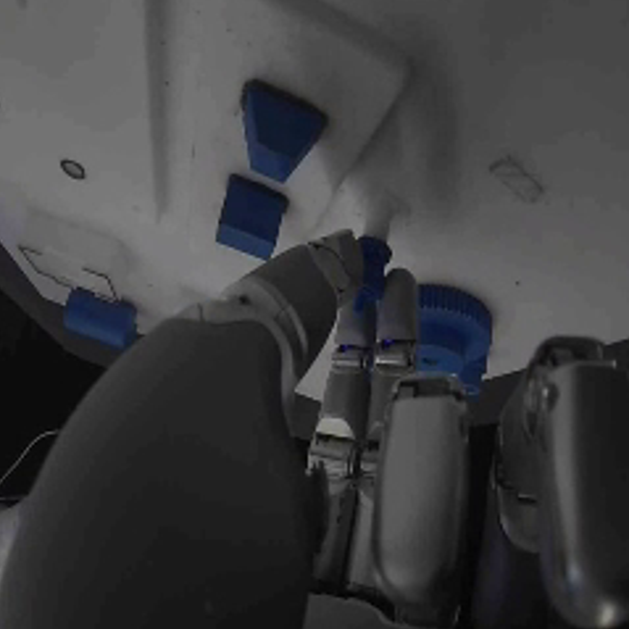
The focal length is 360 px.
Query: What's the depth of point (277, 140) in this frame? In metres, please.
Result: ~0.093 m
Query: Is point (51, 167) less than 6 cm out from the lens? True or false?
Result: false
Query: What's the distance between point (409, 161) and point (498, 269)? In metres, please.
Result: ~0.064 m
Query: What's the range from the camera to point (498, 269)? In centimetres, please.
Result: ~15.1 cm
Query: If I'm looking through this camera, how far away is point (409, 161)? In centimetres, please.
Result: ~11.9 cm
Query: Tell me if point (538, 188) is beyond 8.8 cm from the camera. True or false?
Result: true
